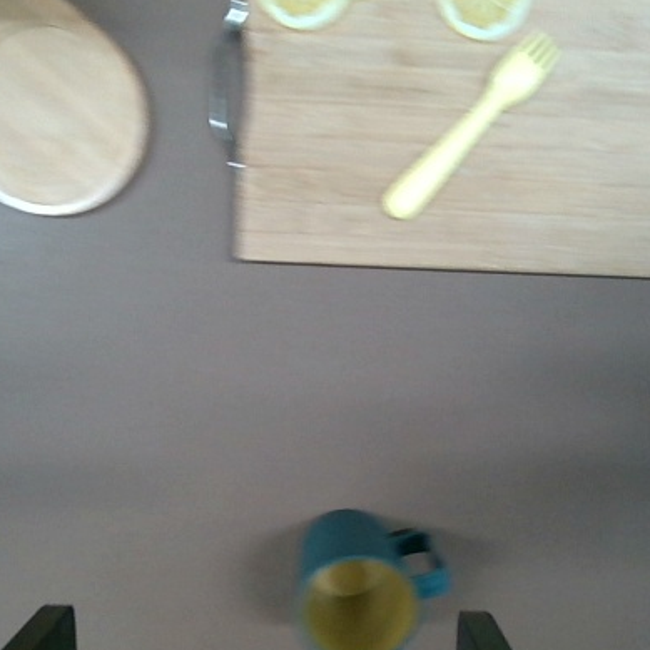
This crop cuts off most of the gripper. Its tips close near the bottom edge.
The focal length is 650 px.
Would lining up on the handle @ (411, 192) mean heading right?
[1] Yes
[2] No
[1] Yes

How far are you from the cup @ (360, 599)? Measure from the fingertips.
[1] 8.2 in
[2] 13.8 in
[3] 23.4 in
[2] 13.8 in

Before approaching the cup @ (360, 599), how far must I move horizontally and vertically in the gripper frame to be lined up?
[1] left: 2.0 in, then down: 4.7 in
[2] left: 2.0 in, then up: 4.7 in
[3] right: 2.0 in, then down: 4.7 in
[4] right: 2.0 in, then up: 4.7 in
[3] right: 2.0 in, then down: 4.7 in

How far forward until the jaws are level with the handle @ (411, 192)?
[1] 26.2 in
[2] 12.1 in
[2] 12.1 in

